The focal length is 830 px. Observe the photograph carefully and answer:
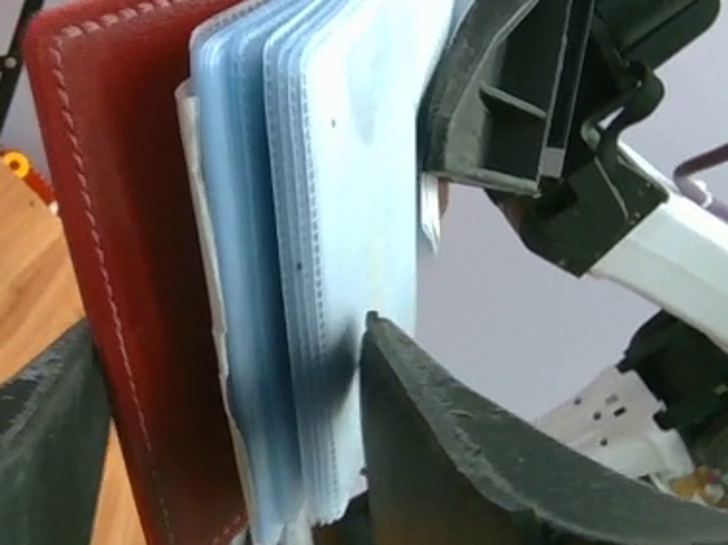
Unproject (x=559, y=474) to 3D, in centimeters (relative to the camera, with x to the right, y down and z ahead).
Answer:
(1.9, 2.0, 8.5)

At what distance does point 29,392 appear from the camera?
9.7 cm

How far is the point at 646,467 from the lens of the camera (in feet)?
1.89

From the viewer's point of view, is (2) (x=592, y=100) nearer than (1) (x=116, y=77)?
No

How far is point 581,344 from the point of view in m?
0.92

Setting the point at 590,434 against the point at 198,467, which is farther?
the point at 590,434

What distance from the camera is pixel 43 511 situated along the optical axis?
0.08m

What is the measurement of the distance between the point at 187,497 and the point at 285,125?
6.7cm

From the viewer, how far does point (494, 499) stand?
0.07 metres

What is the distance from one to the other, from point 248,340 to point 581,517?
69 millimetres

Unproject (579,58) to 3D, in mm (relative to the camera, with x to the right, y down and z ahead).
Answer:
(67, -68, 271)

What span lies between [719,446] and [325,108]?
19.79 inches

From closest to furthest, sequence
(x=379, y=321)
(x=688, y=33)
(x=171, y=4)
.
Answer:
(x=171, y=4), (x=379, y=321), (x=688, y=33)

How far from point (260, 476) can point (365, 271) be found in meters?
0.04

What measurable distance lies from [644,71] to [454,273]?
53.3cm

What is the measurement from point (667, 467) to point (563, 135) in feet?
1.20

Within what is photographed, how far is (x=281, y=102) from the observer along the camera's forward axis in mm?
110

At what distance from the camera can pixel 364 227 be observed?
145 mm

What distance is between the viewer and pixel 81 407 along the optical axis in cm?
10.6

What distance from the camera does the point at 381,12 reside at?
0.457ft

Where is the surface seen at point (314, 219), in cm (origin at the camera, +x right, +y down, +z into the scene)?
(-0.8, -0.8, 12.2)

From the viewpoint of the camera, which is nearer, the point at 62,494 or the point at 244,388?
the point at 62,494

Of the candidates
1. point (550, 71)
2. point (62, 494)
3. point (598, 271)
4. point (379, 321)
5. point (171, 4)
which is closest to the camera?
point (62, 494)
